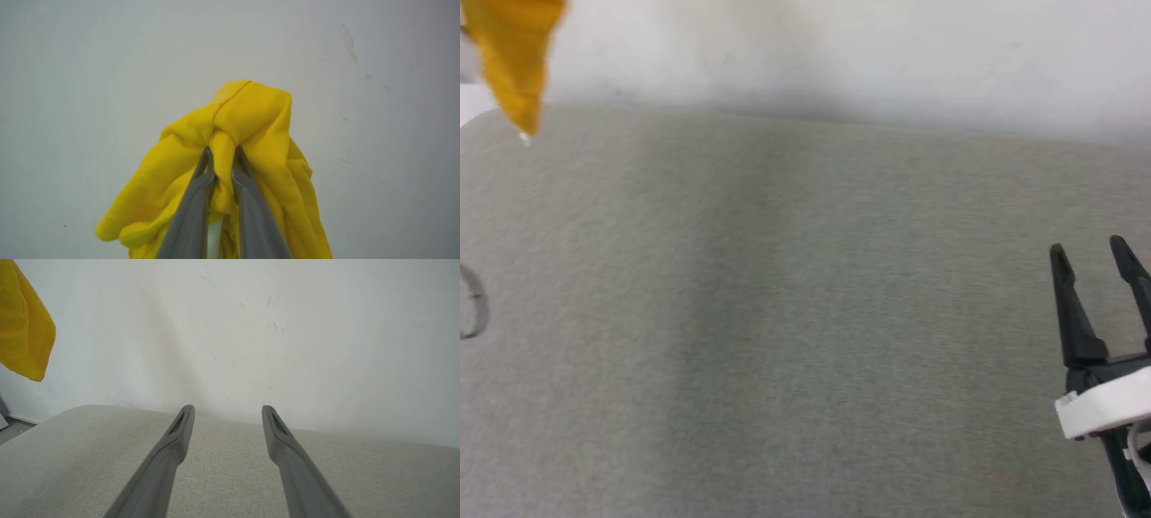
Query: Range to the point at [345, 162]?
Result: The point at [345, 162] is at a depth of 37.9 cm.
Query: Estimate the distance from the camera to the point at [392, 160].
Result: The point at [392, 160] lies at roughly 36.6 cm from the camera.
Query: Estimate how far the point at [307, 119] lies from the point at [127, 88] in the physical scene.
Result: The point at [127, 88] and the point at [307, 119] are 42.3 cm apart.
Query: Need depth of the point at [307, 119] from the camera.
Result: The point at [307, 119] has a depth from the camera of 38.4 cm.
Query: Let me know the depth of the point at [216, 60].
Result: Measured from the camera, the point at [216, 60] is 39.0 cm away.
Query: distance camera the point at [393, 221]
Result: The image puts the point at [393, 221] at a depth of 37.7 cm.
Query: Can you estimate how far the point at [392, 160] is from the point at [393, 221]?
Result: The direct distance between the point at [393, 221] and the point at [392, 160] works out to 14.2 cm.
